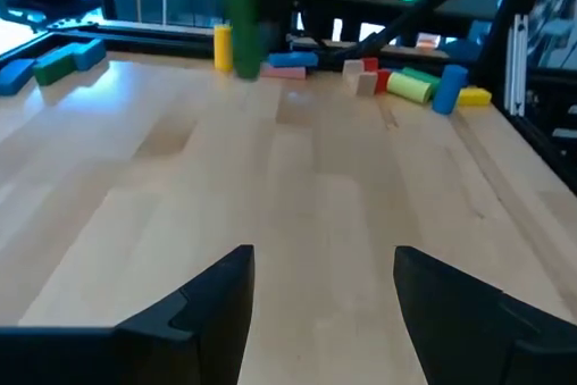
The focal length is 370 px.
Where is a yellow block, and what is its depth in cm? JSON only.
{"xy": [222, 38], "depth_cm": 54.9}
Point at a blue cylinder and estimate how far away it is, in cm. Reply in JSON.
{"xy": [453, 81], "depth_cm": 48.3}
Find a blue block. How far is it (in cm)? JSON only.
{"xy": [7, 83], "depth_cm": 44.8}
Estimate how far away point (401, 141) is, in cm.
43.6
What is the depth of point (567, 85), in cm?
58.7
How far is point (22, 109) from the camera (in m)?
0.428
